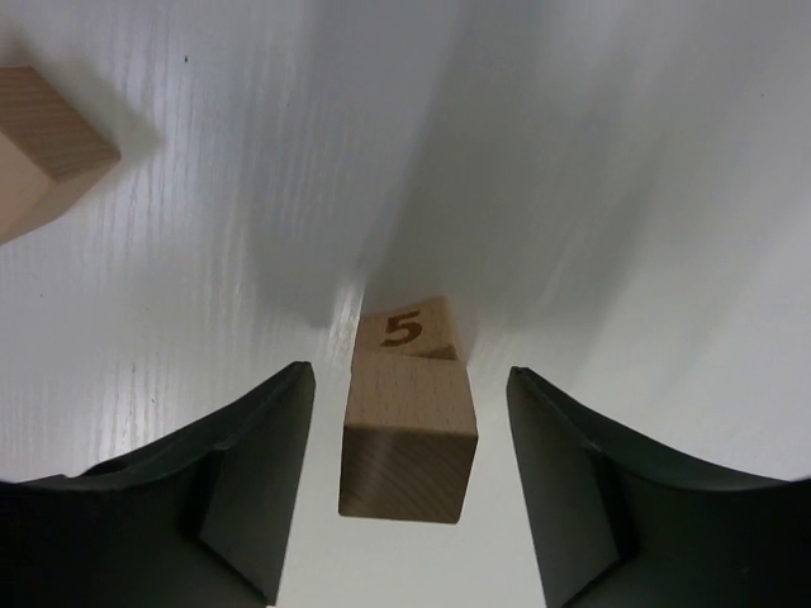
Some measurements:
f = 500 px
### If the photo is trimmed a little at a time from the top, which of the plain light-brown wooden cube at <55, 157> or the top block at <418, 329> gets cut off first?
The plain light-brown wooden cube

### Suppose the top block at <418, 329> and the plain light-brown wooden cube at <55, 157> swapped spots. In the image, which side of the top block at <418, 329> would the plain light-brown wooden cube at <55, 157> then be on: left or right?
Right

### To drag a cursor across this photo from the top block at <418, 329> to the plain light-brown wooden cube at <55, 157>, which way would you move the mouse, right or left?
Left

### Calling sorted(objects, key=lambda o: o.y) on pixel coordinates with y pointing down, which is first, the plain light-brown wooden cube at <55, 157> or the top block at <418, 329>?
The plain light-brown wooden cube

